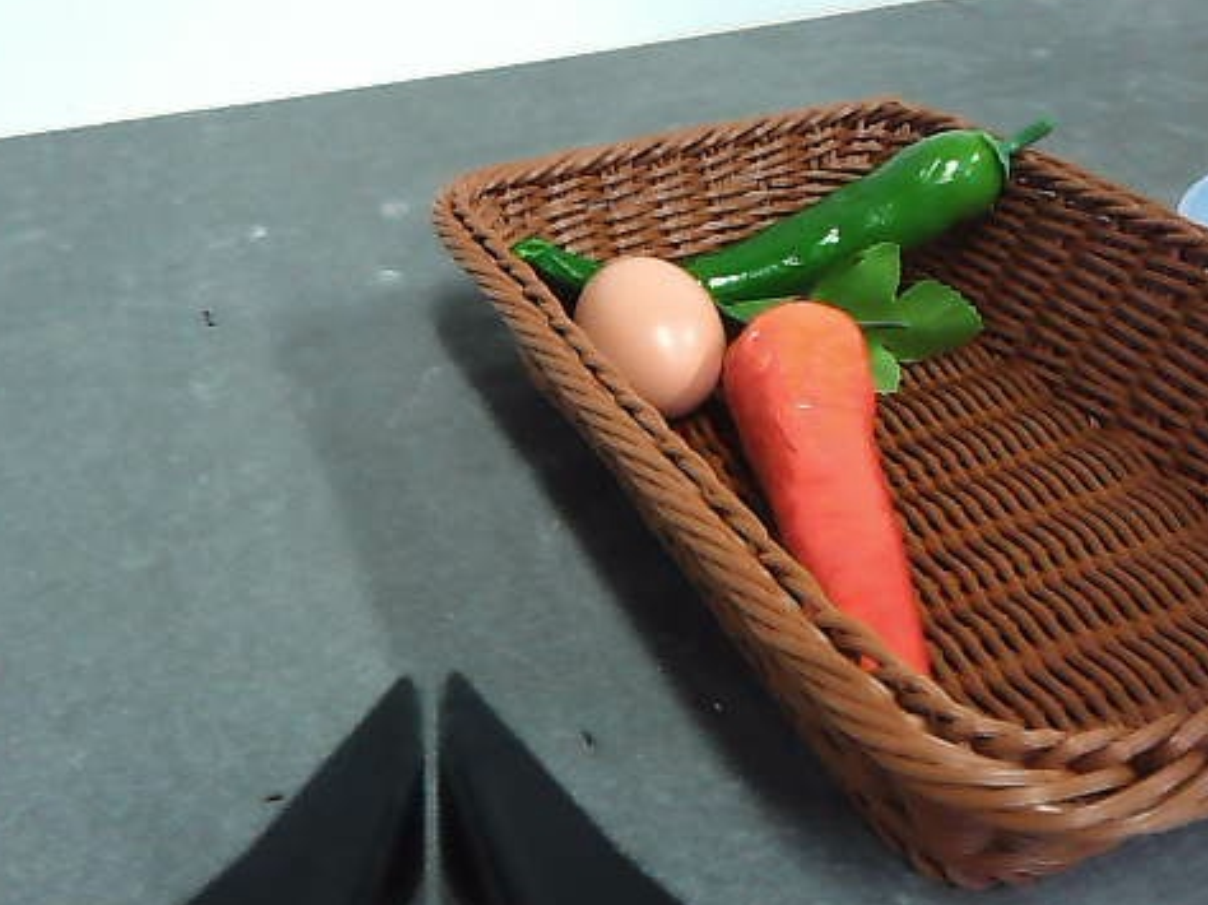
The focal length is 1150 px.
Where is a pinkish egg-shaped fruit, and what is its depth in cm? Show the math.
Pixel: (648, 330)
Opposite edges: (600, 268), (715, 384)
Size in the image = sqrt((715 - 600)^2 + (384 - 268)^2) = 163 px
Actual size: about 5.3 cm
Depth = focal length * actual size / size in the image = 1150 * 5.3 / 163 = 37.4 cm
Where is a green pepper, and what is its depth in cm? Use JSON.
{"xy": [849, 223], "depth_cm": 39.4}
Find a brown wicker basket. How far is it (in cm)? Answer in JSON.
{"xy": [1053, 557], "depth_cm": 30.2}
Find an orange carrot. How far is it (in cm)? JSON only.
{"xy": [826, 455], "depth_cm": 29.2}
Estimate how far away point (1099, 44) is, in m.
0.684
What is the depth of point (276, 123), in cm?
68.6
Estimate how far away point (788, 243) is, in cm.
40.0
